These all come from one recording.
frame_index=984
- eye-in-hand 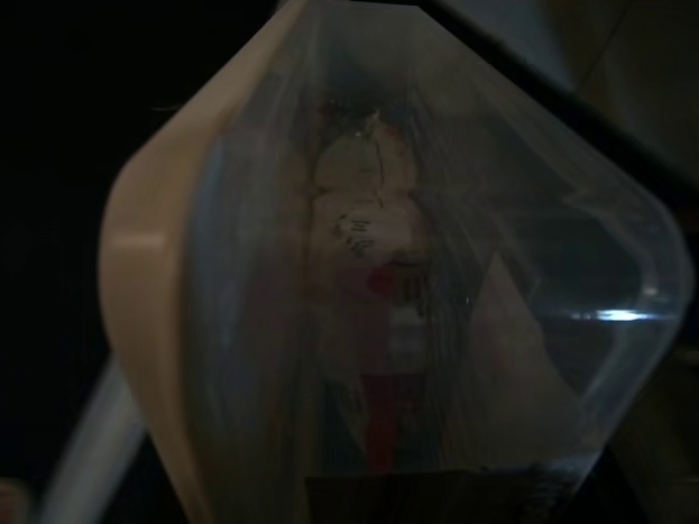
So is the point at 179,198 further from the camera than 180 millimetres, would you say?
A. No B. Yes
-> A
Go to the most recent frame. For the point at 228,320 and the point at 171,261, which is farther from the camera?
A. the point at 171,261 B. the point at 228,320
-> B
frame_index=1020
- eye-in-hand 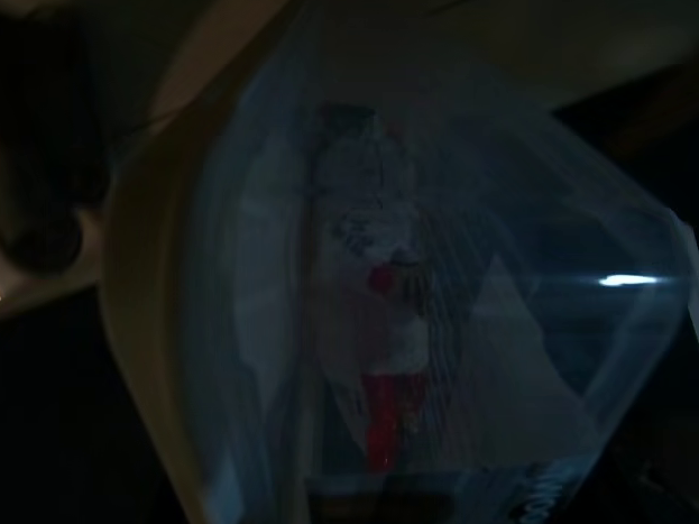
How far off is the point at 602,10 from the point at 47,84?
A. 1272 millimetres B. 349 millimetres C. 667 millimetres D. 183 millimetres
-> C
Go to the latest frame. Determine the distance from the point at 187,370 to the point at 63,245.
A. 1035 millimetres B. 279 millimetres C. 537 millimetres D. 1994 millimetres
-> C
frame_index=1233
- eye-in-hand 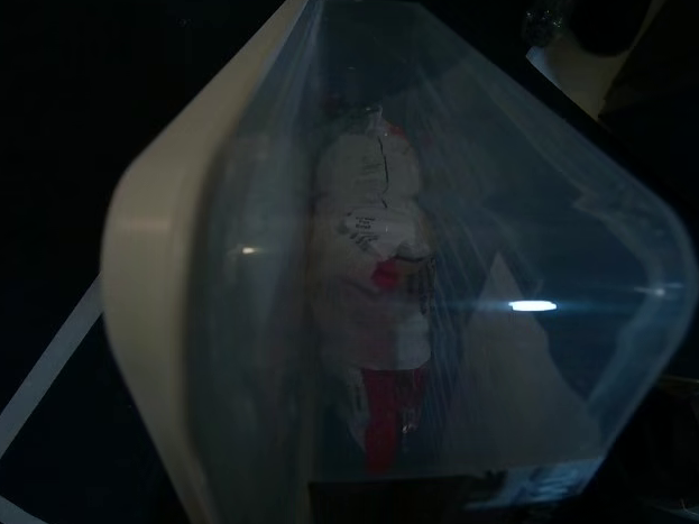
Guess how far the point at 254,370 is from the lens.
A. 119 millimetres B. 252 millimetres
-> A
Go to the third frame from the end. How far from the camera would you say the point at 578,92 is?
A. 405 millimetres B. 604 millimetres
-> B
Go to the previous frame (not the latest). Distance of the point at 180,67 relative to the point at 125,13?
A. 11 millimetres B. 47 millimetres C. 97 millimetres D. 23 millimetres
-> C
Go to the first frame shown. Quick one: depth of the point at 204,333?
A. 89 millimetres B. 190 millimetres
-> A
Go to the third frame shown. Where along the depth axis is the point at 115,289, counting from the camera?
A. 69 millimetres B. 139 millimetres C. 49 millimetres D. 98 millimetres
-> A
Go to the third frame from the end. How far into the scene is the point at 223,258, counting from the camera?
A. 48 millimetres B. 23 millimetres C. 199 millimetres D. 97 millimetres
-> D
